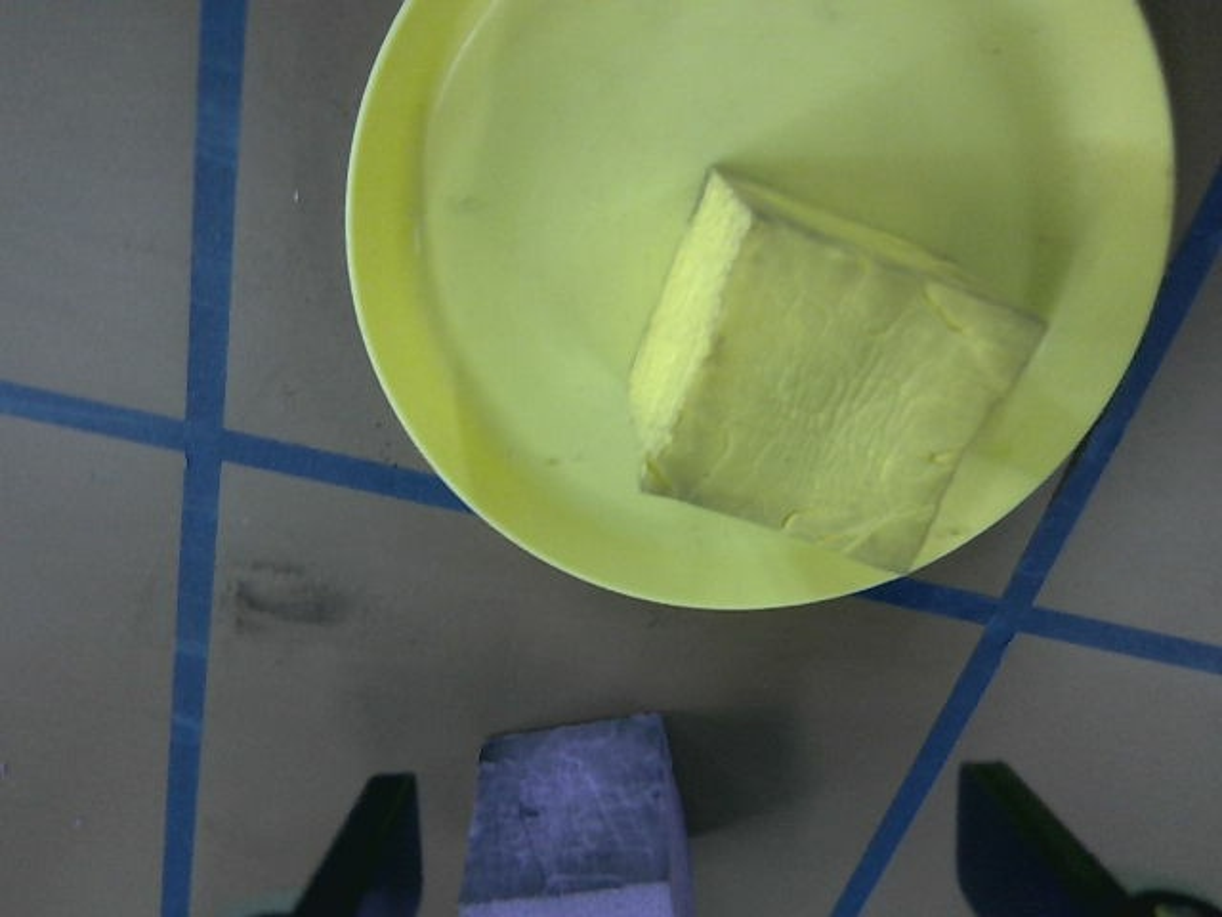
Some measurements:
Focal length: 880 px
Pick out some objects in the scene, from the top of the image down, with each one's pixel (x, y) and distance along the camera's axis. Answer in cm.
yellow plate: [526, 176], 20.9 cm
yellow block: [823, 379], 16.8 cm
purple block: [587, 820], 25.0 cm

